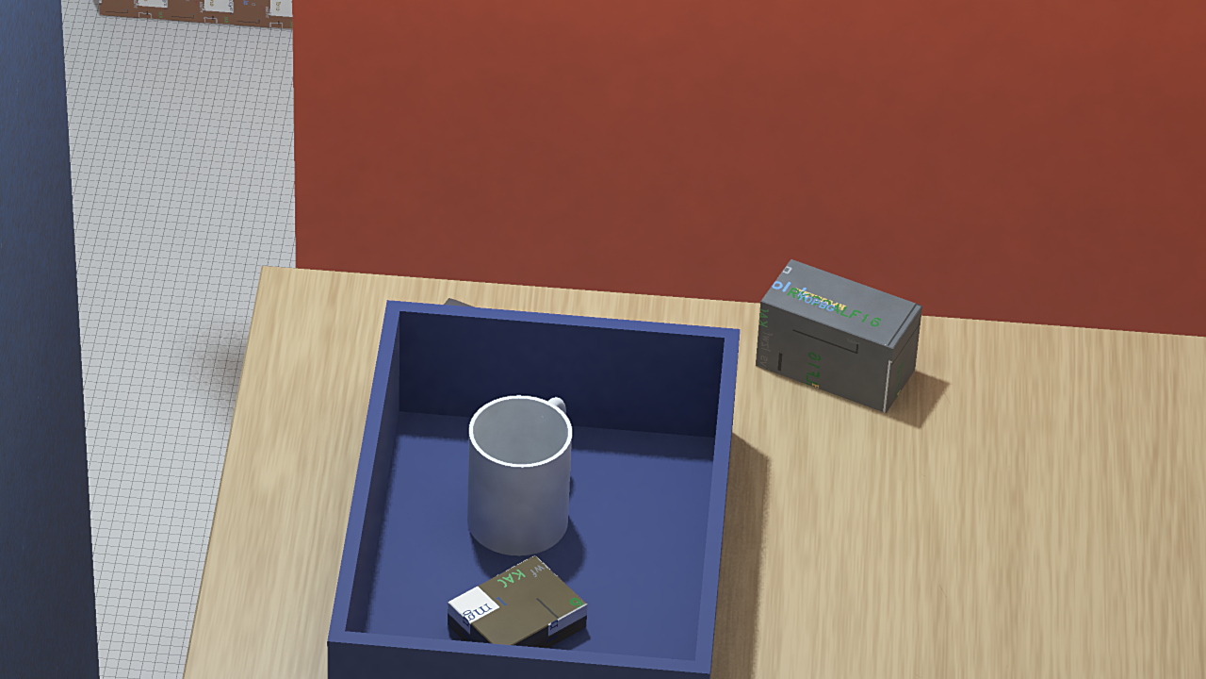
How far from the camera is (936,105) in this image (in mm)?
4241

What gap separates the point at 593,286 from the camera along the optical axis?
442.7 centimetres

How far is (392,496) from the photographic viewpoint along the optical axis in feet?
12.492

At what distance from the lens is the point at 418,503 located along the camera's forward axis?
3.803 metres

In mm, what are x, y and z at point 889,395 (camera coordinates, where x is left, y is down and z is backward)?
(-248, 49, -3900)

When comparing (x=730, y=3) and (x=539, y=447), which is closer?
(x=539, y=447)

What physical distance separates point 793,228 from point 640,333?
0.587m

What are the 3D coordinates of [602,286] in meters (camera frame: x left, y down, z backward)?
(0.000, -0.052, -4.426)

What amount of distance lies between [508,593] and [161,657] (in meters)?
0.944

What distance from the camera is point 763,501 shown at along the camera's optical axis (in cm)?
382.4

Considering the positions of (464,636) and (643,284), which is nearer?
(464,636)

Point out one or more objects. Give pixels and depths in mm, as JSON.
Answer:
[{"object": "mug", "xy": [519, 474], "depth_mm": 3698}]

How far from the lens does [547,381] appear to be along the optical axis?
12.619 feet

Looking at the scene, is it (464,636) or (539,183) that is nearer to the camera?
(464,636)

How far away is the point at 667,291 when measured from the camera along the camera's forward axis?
442.5 centimetres

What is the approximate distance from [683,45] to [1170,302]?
1.838 ft

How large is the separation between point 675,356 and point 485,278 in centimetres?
64.5

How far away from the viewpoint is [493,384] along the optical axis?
151.73 inches
